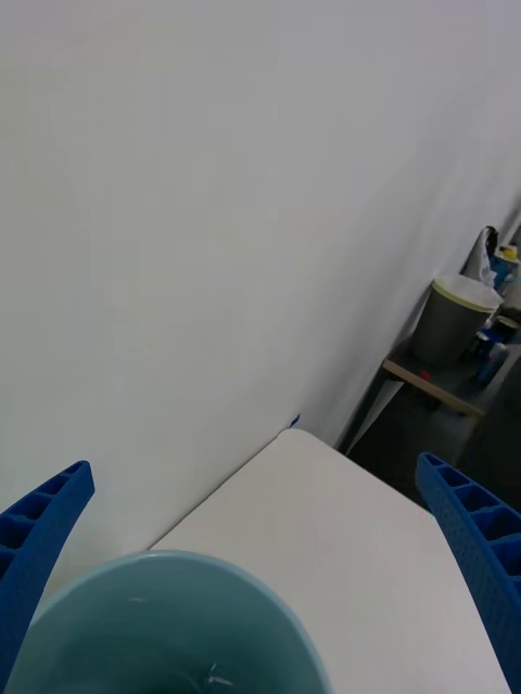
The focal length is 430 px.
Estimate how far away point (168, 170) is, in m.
0.254
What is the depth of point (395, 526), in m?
0.606
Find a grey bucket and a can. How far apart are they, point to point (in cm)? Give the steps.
Grey bucket: at (450, 315), depth ≈ 127.8 cm
Can: at (498, 355), depth ≈ 131.7 cm
Offset across the image ≈ 20.7 cm
Depth offset = 131.7 − 127.8 = 3.9 cm
Straight-line distance = √(offset across the image² + depth offset²) = √(20.7² + 3.9²) = 21.1 cm
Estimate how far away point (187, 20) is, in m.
0.216
